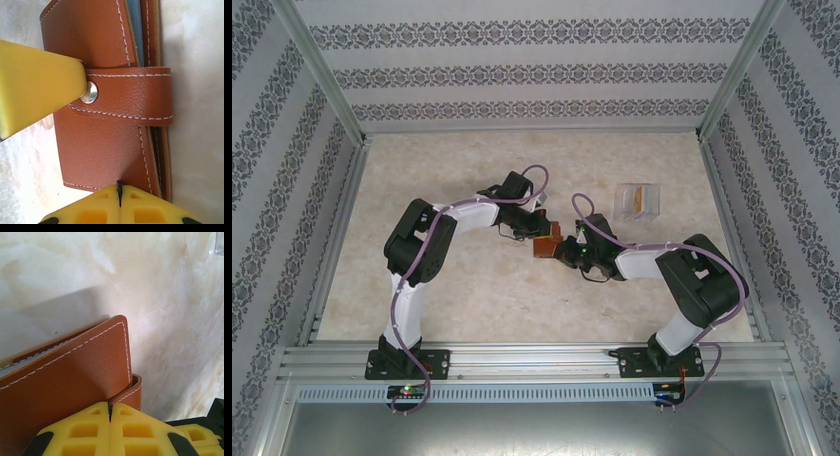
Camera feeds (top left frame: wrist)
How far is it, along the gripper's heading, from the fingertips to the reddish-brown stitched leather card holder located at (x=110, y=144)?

about 0.4 in

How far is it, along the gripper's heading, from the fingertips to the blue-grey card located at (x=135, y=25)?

about 0.7 in

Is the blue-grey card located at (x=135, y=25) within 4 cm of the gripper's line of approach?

no

